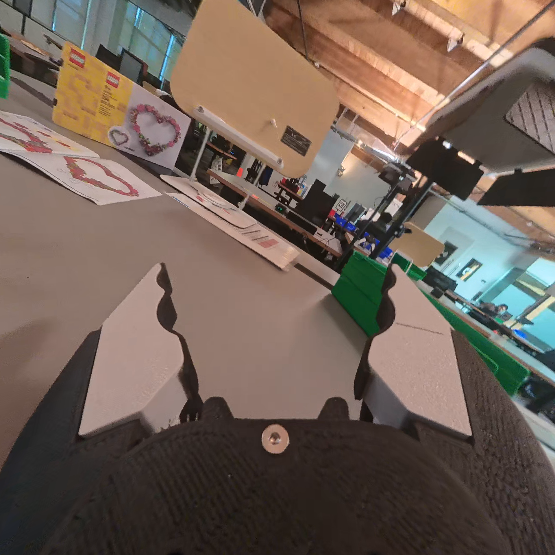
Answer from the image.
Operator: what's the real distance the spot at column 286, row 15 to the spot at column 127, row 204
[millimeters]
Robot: about 6369 millimeters
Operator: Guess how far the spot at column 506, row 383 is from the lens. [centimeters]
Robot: about 39.0 centimeters
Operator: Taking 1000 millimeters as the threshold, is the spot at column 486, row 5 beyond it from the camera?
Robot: yes
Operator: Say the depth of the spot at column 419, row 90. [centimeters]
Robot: about 433.9 centimeters
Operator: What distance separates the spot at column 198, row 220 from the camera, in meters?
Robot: about 0.441 meters
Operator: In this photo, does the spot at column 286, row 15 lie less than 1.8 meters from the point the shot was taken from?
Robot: no
